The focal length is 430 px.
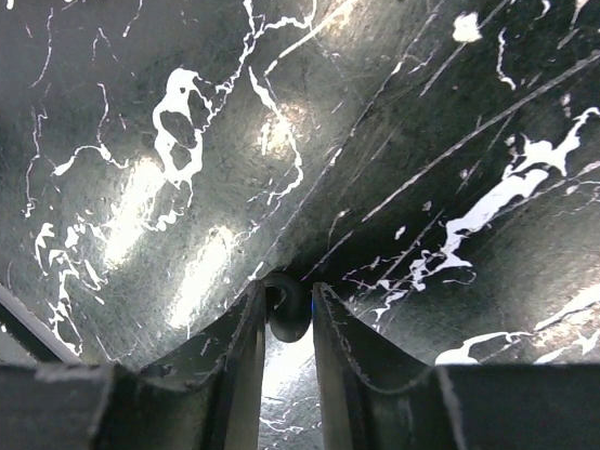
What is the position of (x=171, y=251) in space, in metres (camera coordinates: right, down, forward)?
(-0.054, 0.011, 0.179)

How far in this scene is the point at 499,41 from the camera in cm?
10.0

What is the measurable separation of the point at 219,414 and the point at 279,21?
103mm

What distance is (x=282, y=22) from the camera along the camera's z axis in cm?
12.0

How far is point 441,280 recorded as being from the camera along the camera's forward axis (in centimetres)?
12.9

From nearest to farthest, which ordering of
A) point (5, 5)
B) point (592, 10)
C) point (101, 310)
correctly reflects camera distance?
1. point (592, 10)
2. point (5, 5)
3. point (101, 310)

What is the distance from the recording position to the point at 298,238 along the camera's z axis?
14.7cm

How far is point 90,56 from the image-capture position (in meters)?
0.16

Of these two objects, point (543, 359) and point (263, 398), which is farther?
point (263, 398)

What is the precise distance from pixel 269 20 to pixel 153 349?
0.552 ft

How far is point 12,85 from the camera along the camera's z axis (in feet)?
0.60

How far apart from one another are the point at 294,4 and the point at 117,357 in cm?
20.5

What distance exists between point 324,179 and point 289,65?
3.5 centimetres

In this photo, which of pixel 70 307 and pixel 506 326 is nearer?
pixel 506 326

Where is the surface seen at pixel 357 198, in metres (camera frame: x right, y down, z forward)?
(0.018, -0.008, 0.131)

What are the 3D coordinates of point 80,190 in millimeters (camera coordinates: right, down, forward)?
(-100, -16, 190)

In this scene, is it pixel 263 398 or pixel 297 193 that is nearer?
pixel 297 193

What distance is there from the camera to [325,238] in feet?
0.47

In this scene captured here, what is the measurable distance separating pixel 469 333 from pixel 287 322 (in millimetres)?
58

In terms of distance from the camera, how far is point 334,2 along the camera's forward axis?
0.11 m

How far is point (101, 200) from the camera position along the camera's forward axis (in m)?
0.19

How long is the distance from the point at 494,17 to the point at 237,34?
0.231 ft

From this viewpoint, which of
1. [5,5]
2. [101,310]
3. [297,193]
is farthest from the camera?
[101,310]
